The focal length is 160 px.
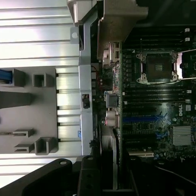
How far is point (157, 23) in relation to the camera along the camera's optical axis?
34.7 centimetres

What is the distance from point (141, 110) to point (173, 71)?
0.116 meters

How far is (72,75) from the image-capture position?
0.388 meters

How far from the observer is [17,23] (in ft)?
1.277

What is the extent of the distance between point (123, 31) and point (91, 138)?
0.499ft

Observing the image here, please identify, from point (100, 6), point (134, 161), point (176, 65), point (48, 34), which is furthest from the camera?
point (48, 34)

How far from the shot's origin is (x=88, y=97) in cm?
22.1

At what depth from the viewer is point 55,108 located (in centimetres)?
38.7

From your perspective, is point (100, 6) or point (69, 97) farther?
point (69, 97)

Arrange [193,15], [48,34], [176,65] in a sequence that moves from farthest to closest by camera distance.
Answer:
[48,34], [176,65], [193,15]

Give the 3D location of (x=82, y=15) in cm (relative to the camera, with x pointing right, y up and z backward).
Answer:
(-2.2, 11.4, -22.1)

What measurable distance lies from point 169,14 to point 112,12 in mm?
282

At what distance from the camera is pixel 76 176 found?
0.098m

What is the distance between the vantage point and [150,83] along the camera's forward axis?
0.366 meters

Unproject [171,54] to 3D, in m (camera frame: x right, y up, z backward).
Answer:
(0.168, 0.099, -0.363)

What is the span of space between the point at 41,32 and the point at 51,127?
22.9 centimetres

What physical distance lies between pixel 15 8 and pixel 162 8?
1.101 ft

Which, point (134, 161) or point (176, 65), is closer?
point (134, 161)

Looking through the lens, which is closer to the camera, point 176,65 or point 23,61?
point 176,65

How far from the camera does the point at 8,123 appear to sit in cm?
38.7

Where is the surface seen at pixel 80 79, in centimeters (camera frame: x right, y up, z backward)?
(-2.3, 2.5, -22.0)

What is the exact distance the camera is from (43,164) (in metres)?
0.394

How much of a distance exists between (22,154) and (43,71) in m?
0.211
